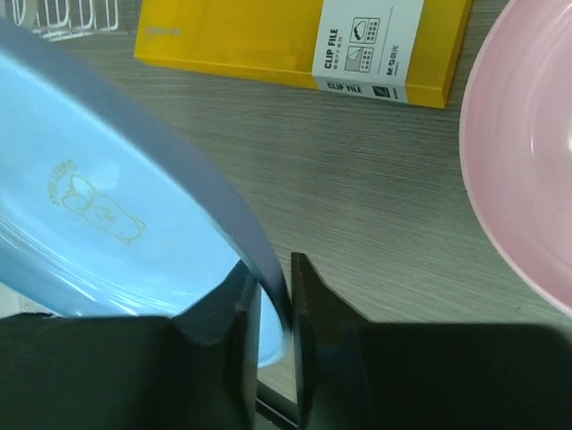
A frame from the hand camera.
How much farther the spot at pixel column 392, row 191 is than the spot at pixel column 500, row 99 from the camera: 6.8 centimetres.
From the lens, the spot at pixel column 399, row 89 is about 24.5 centimetres away.
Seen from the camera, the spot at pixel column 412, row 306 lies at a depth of 28.1 centimetres.
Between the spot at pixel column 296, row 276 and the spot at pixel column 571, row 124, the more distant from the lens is the spot at pixel column 571, row 124.
